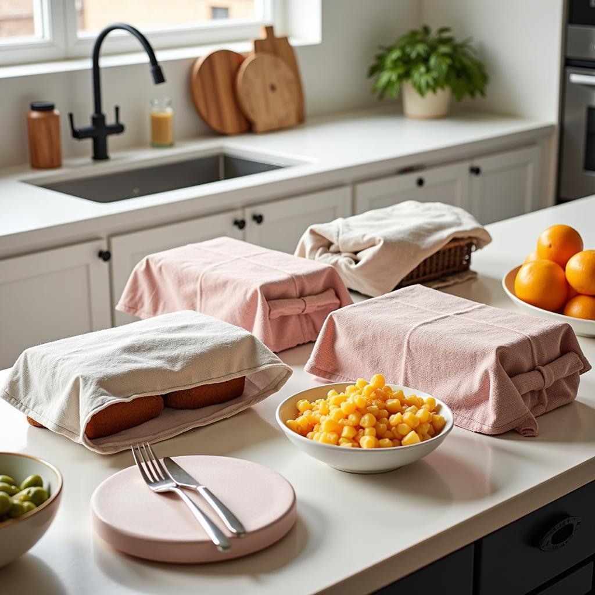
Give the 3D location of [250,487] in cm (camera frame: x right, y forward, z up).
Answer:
(-5, 104, -21)

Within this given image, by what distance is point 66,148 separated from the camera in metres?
3.11

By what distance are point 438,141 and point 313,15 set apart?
831 millimetres

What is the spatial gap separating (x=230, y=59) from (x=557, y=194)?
142cm

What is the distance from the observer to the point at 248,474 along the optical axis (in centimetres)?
107

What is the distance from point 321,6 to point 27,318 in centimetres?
196

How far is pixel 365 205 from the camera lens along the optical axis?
3.07m

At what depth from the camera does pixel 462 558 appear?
106 centimetres

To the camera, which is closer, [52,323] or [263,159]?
[52,323]

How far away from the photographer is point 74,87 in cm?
307

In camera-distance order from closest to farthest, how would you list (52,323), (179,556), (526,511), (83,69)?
(179,556)
(526,511)
(52,323)
(83,69)

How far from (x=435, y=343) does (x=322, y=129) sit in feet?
7.83

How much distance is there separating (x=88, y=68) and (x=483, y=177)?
4.73 feet

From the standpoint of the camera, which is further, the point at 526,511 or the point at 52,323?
the point at 52,323

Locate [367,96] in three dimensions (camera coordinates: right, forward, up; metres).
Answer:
(0.30, 4.01, 0.85)

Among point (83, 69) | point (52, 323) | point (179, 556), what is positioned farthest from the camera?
point (83, 69)

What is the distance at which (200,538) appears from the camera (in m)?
0.94

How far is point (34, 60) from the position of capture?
320 cm

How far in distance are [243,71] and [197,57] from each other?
17 cm

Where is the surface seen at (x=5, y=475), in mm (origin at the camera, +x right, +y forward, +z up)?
(-300, 974, -183)

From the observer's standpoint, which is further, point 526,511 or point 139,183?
point 139,183

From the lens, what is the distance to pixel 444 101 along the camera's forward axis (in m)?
3.79

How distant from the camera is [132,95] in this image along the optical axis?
3.24m
